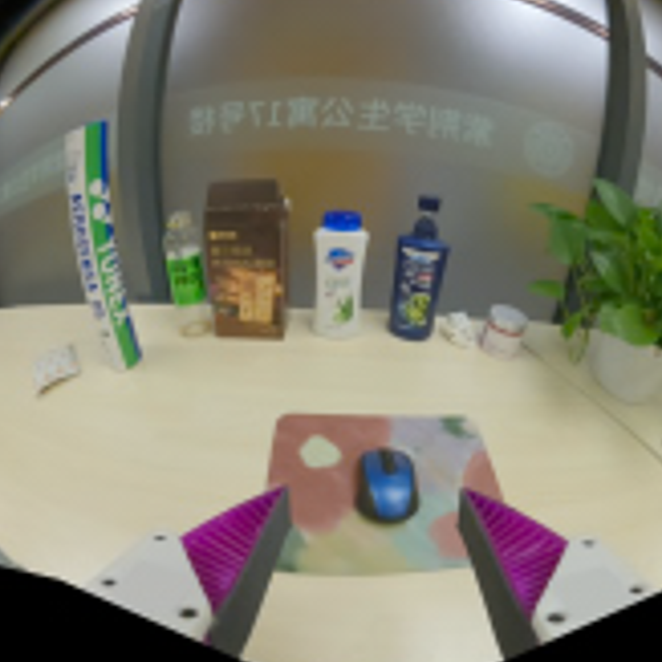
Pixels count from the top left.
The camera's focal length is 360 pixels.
> How far from the camera would you say point (404,58) is? A rough figure will do.
499 mm.
> How far from the camera would you say point (473,635) is? A rough figure will do.
200 mm.
> How far from the camera would you say point (83,452) is? A rough figure will do.
359 mm.
> How far from the camera would you say point (278,302) is? A rough figure will do.
545 mm.
> How far from the camera would you say point (627,168) is? A rough figure will do.
460 mm.
> How far from the camera would you say point (611,111) is? A rough figure will do.
446 mm.
> In this image, is point (127,416) over 1000 mm away from the camera?
no
